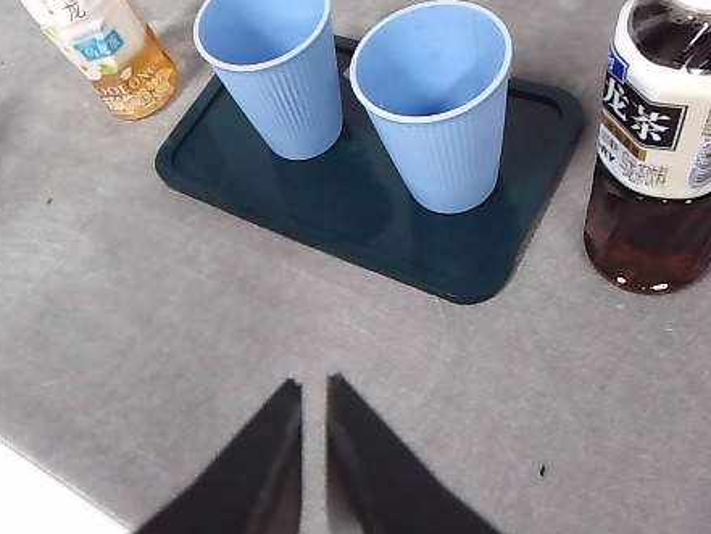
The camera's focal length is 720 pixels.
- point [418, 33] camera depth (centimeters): 40.4
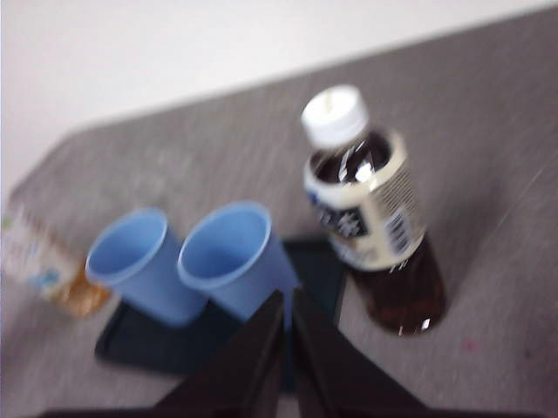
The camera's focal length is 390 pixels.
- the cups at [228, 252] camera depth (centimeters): 35.9
